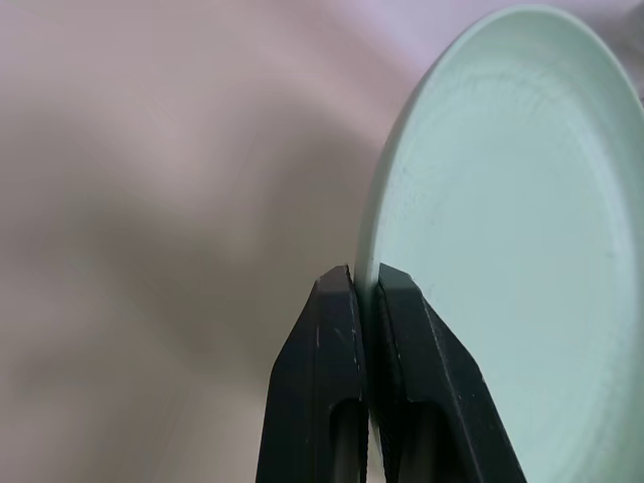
Depth-wise, the surface at (357, 285) or the surface at (590, 101): which comes first?
=> the surface at (357, 285)
How far does the camera sit from the surface at (505, 172)?
=> 5.7 in
Which one is more in the foreground, the surface at (618, 407) or the surface at (464, 108)?
=> the surface at (464, 108)
What's the as-the-crow-flies distance from the surface at (494, 97) to the surface at (618, 407)?
=> 5.8 in
Guess how far the surface at (494, 97) is from the lens.
=> 5.4 in
